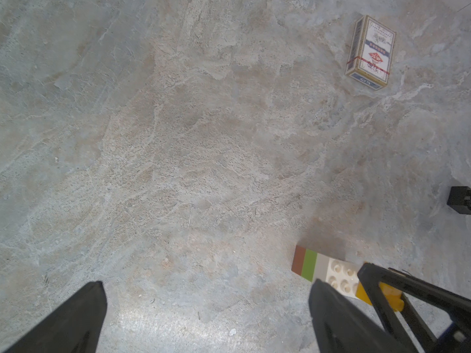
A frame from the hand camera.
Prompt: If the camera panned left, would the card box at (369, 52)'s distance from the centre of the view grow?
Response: Yes.

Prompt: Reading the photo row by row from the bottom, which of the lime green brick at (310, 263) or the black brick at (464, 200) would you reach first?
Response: The lime green brick.

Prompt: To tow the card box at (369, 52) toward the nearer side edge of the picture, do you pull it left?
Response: No.

